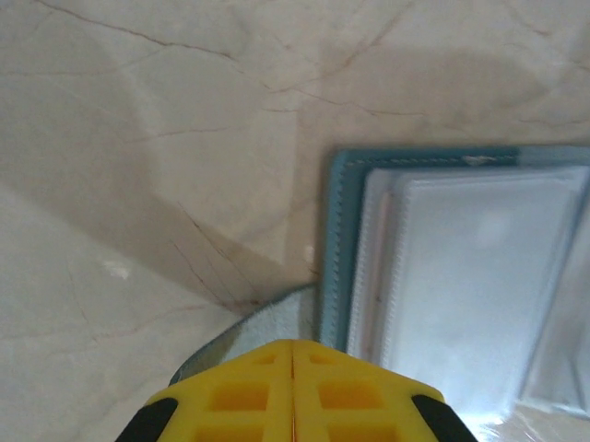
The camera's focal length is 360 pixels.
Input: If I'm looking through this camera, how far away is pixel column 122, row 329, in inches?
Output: 4.1 inches
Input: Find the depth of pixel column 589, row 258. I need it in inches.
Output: 4.6 inches
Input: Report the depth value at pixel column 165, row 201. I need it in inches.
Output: 3.6 inches
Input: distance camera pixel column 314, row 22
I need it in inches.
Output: 3.3 inches
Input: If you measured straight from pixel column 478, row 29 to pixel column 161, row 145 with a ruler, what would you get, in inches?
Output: 3.4 inches
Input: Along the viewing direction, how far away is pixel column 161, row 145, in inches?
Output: 3.4 inches
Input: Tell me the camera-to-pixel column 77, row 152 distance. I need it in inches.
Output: 3.3 inches
